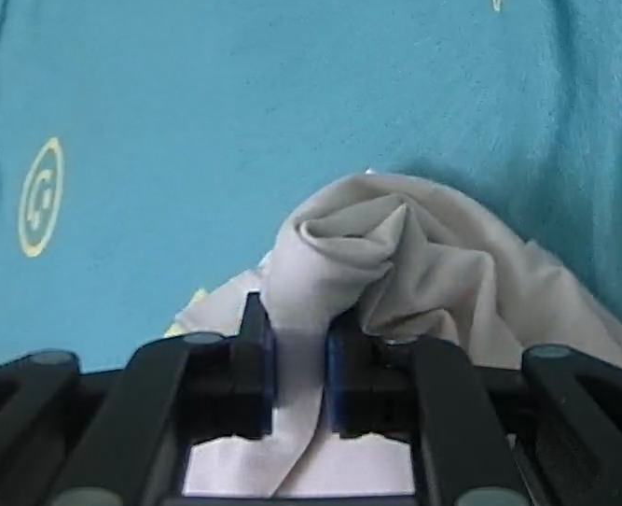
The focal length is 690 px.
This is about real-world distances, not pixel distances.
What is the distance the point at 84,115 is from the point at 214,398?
34.3 centimetres

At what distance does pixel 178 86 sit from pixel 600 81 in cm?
21.6

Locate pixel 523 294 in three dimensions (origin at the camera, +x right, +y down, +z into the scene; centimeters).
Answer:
(4.6, 1.0, 14.5)

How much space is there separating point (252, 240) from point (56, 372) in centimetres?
19.0

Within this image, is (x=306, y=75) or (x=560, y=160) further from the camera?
(x=306, y=75)

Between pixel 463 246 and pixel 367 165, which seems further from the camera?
pixel 367 165

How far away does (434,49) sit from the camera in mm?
222

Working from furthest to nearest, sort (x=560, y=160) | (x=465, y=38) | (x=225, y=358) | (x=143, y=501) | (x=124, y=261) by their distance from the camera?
1. (x=124, y=261)
2. (x=465, y=38)
3. (x=560, y=160)
4. (x=225, y=358)
5. (x=143, y=501)

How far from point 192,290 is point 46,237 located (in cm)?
16.8

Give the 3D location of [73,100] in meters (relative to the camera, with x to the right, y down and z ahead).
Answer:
(-0.151, -0.094, 0.414)

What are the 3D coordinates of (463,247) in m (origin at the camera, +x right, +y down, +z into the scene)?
(0.035, -0.001, 0.156)

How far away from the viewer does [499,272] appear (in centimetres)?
14.8

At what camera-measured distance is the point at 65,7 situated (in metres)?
0.441

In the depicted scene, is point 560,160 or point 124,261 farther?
point 124,261

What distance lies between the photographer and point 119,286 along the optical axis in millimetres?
348

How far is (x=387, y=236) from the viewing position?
0.445ft

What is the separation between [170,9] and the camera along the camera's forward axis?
1.112ft

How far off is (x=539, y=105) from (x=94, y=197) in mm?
265

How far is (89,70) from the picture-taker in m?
0.401

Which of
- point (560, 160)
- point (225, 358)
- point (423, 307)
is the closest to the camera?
point (225, 358)

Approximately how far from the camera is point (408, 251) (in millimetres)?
139

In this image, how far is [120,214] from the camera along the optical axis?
13.97 inches

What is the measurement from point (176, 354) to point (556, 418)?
5.2 centimetres
